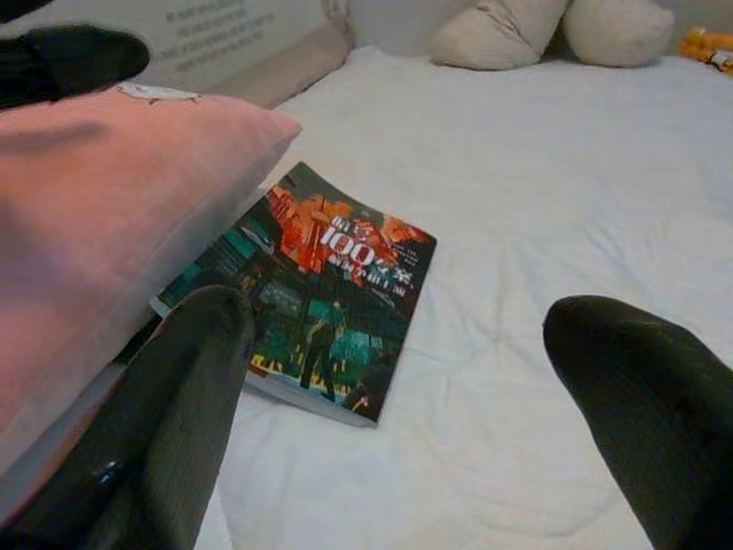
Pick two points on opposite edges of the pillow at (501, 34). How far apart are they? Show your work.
Physical size: about 24.4 cm
Endpoints: (438, 34), (552, 34)
Size in pixels = 552 - 438 = 114 px
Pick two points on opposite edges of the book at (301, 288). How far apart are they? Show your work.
Physical size: about 14.4 cm
Endpoints: (216, 241), (401, 345)
Size in pixels = sqrt((401 - 216)^2 + (345 - 241)^2) = 212 px
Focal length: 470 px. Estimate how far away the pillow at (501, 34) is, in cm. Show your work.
Distance from the camera = focal length * physical size / size in pixels = 470 * 24.4 / 114 = 100.6 cm
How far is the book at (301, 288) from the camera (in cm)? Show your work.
Distance from the camera = focal length * physical size / size in pixels = 470 * 14.4 / 212 = 31.9 cm
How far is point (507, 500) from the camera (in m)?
0.240
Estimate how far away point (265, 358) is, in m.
0.276
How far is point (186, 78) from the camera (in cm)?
68.3
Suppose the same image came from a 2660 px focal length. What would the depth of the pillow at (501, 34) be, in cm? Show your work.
Distance from the camera = focal length * physical size / size in pixels = 2660 * 24.4 / 114 = 569.3 cm
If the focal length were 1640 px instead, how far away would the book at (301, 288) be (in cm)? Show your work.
Distance from the camera = focal length * physical size / size in pixels = 1640 * 14.4 / 212 = 111.4 cm
